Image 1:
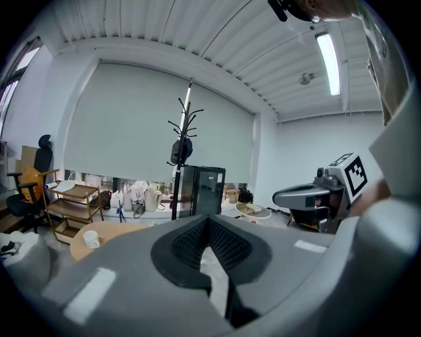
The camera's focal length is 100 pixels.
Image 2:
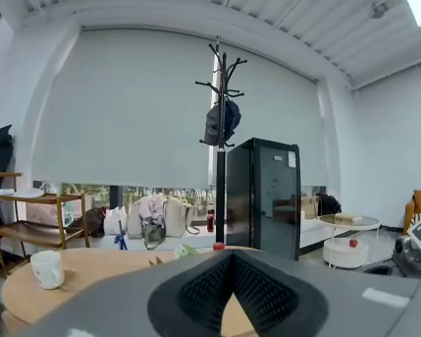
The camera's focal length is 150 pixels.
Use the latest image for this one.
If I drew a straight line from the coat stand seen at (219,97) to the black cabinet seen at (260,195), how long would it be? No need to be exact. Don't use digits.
Sixty-six centimetres
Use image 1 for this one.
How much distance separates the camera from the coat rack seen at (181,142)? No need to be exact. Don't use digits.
Ninety-seven centimetres
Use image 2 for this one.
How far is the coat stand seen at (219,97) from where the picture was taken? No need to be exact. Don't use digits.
Ninety-two centimetres
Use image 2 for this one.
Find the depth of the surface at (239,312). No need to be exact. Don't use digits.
Twenty-six centimetres
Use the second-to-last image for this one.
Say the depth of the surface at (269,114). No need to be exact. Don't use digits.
Two hundred thirty-three centimetres
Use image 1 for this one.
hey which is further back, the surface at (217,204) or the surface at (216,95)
The surface at (216,95)
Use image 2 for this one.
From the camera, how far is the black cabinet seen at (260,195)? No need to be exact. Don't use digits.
Seventy-nine centimetres
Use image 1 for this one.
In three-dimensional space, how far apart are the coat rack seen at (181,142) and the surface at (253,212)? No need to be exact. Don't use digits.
One hundred forty-seven centimetres
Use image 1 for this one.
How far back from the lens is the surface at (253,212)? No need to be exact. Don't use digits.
One hundred forty-five centimetres
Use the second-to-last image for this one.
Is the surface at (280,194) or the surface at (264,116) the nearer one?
The surface at (280,194)
